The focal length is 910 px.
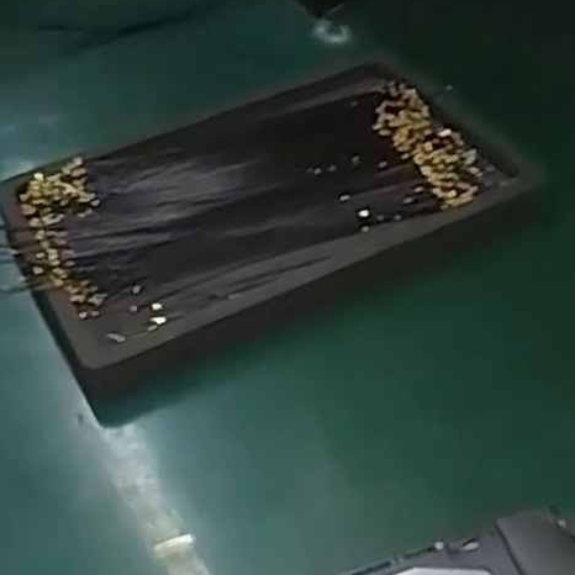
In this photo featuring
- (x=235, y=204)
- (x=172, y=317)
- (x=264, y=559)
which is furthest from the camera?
(x=235, y=204)

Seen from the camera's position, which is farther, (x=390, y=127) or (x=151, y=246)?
(x=390, y=127)

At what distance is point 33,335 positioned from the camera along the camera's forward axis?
41.4 cm

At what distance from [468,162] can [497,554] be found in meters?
0.231

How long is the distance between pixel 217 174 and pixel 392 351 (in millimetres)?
145

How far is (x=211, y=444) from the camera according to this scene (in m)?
0.374

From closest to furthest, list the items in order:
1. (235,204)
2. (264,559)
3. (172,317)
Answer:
(264,559), (172,317), (235,204)

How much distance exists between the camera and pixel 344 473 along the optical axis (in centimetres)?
36.5

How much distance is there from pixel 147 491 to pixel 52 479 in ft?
0.140

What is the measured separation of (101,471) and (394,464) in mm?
120

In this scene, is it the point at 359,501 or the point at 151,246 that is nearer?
the point at 359,501

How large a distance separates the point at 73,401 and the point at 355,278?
0.140 meters

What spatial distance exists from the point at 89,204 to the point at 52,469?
0.154 m

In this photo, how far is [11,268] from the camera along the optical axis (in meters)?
0.435

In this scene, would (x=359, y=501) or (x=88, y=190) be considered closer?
(x=359, y=501)

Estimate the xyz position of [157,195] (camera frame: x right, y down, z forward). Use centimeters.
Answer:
(-6.8, -4.8, 47.2)

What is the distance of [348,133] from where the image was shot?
1.622ft

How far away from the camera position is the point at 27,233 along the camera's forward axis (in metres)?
0.452

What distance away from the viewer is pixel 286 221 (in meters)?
0.455

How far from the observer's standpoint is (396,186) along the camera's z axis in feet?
1.527

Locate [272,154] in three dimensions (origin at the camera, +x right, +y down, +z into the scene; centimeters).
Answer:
(-0.8, -7.0, 48.8)

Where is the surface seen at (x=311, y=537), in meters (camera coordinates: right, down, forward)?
(0.009, 0.097, 0.351)

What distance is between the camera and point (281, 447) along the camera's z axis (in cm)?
37.1
